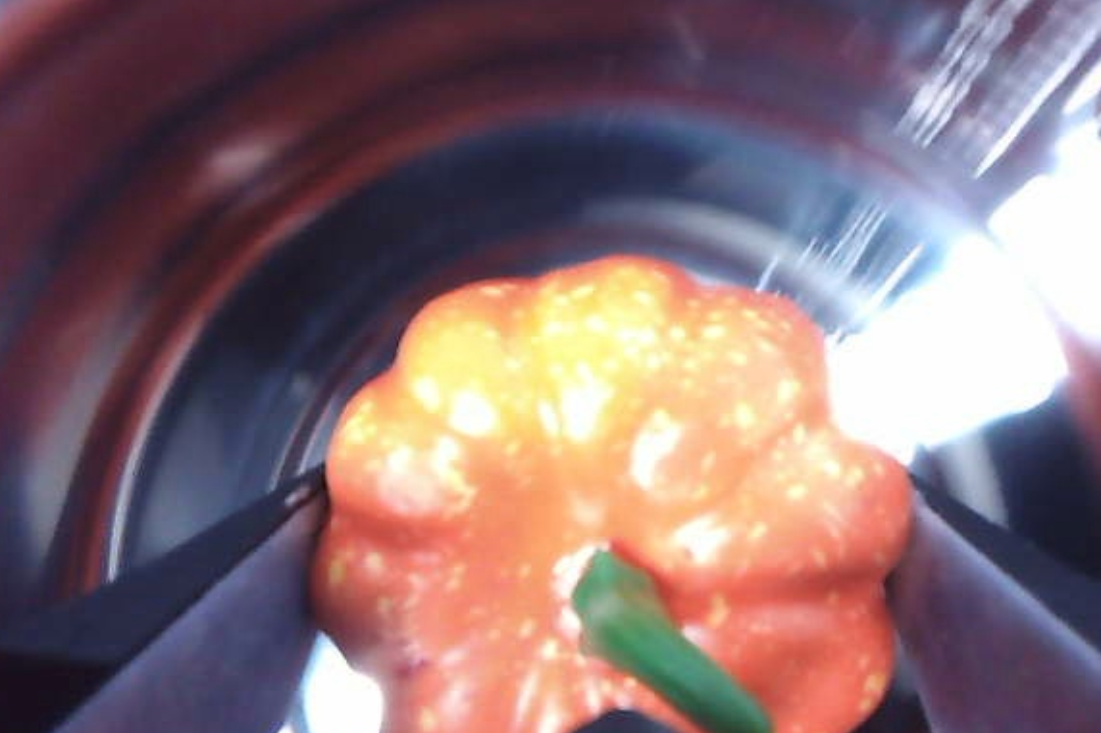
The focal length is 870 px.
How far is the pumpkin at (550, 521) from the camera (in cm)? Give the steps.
True size ≈ 7.4 cm
Edge pixels: (328, 521), (905, 521)
Size in pixels = 905 − 328 = 577 px
Distance = focal length × true size / size in pixels = 870 × 7.4 / 577 = 11.2 cm
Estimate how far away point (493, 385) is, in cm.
10.7
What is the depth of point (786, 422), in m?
0.110
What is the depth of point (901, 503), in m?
0.114
